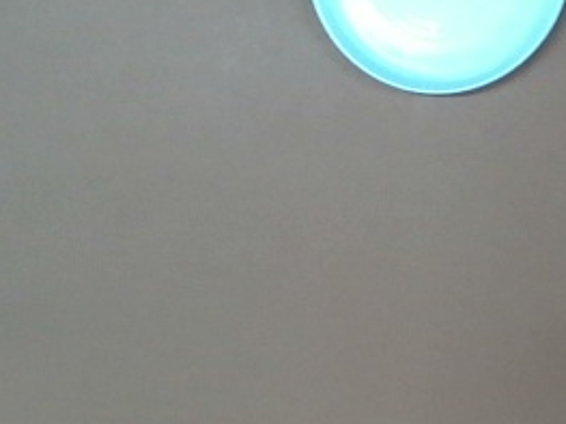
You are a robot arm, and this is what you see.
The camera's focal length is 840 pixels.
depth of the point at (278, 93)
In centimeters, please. About 64.0 centimeters.
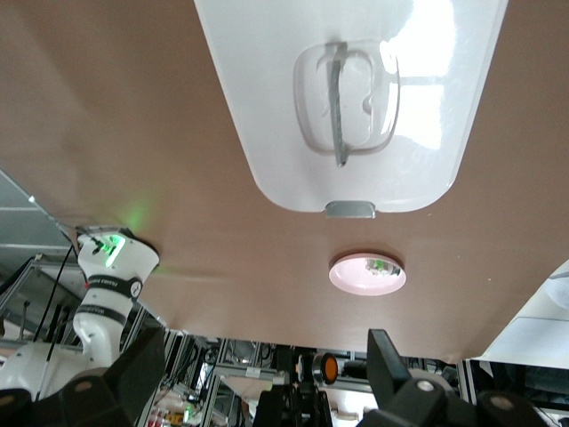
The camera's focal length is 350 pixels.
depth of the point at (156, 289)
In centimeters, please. About 113.7 centimeters.
